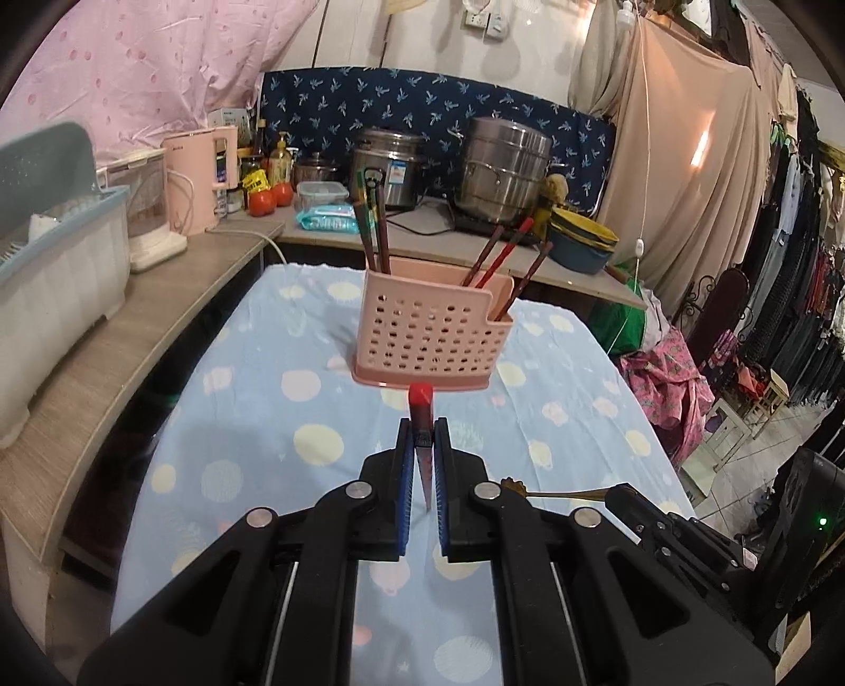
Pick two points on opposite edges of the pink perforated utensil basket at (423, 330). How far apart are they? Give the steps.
Physical size ≈ 17.9 cm
Edge pixels: (360, 317), (506, 338)
Size in pixels = √((506 - 360)² + (338 - 317)²) = 148 px
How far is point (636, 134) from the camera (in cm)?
86.4
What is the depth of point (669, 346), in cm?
95.0
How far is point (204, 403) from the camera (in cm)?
30.9
